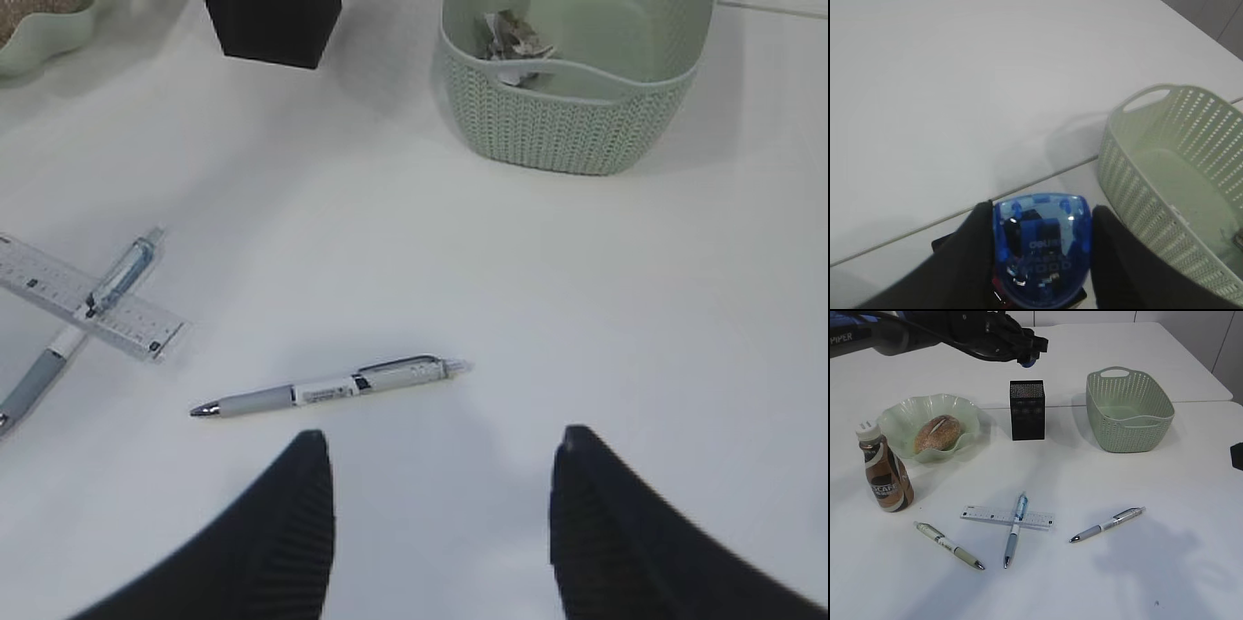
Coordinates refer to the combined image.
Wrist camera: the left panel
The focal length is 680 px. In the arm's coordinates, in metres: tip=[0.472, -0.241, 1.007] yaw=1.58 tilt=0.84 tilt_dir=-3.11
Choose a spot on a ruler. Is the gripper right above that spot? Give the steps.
Ruler: at (87, 293)
Going straight down, the gripper lands at: (444, 543)
Offset right in the image ≈ -0.209 m
Offset up in the image ≈ 0.145 m
Image right, in the arm's axes = (cos(yaw), sin(yaw)) = (cos(1.58), sin(1.58)) = (-0.009, 1.000)
Image up, in the arm's axes = (-sin(yaw), cos(yaw)) = (-1.000, -0.009)
Move = offset right × image right + offset up × image up = -0.209 × (-0.009, 1.000) + 0.145 × (-1.000, -0.009) = (-0.143, -0.210) m
New position = tip + move = (0.472, -0.241) + (-0.143, -0.210) = (0.329, -0.451) m
Length of the move = √((-0.143)² + (-0.210)²) = 0.254 m
Lined up (within 0.02 m)? 0.254 ≥ 0.02, so no
